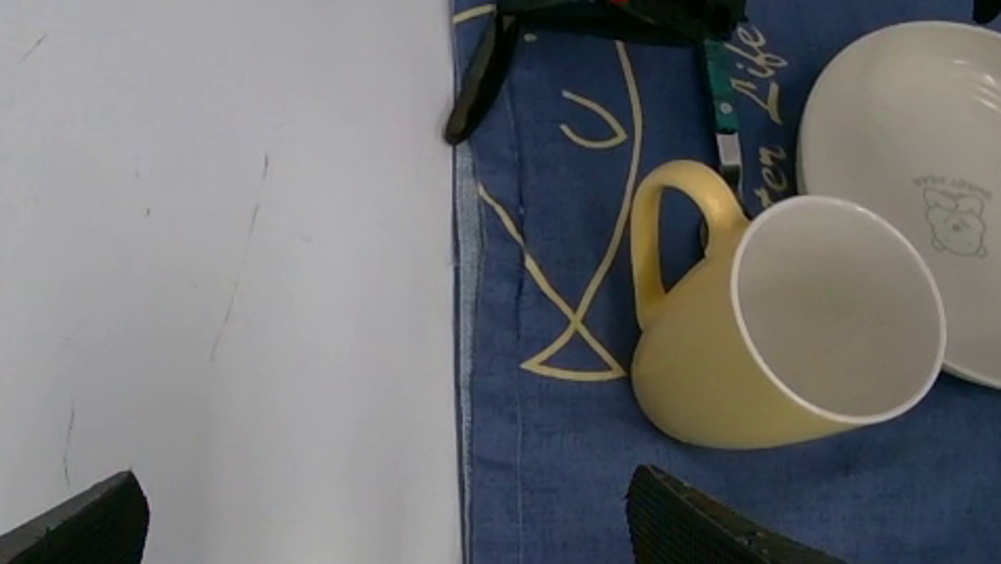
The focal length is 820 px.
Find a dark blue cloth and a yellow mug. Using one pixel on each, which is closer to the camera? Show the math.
Dark blue cloth: pixel (936, 497), depth ≈ 35.9 cm
Yellow mug: pixel (804, 329), depth ≈ 32.2 cm
Compare the depths: 32.2 < 35.9
Closer to the camera: yellow mug
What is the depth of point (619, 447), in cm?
34.7
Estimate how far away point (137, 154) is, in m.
0.356
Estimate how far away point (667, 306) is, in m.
0.321
